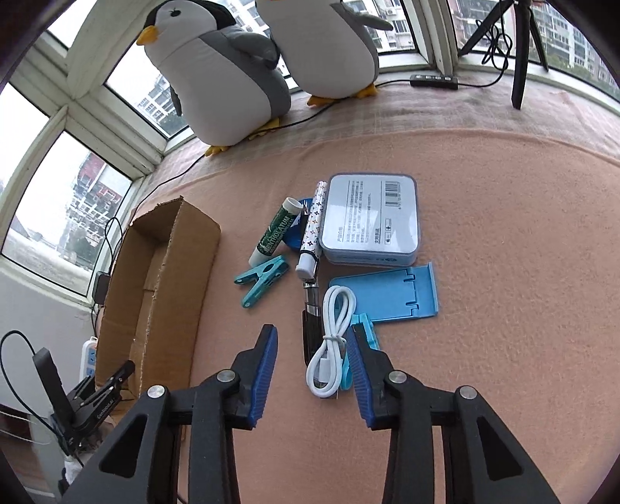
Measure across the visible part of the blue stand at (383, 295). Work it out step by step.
Physical size ≈ 3.6 cm
Edges: (380, 271), (388, 321)
Size in pixels = √((388 - 380)² + (321 - 271)²) = 51 px
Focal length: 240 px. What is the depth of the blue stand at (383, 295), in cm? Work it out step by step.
Distance from the camera = focal length × physical size / size in pixels = 240 × 3.6 / 51 = 16.9 cm
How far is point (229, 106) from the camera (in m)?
0.270
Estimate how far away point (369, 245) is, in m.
0.153
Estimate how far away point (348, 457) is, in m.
0.131
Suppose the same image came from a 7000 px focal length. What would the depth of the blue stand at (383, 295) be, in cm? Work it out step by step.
Distance from the camera = focal length × physical size / size in pixels = 7000 × 3.6 / 51 = 494.1 cm
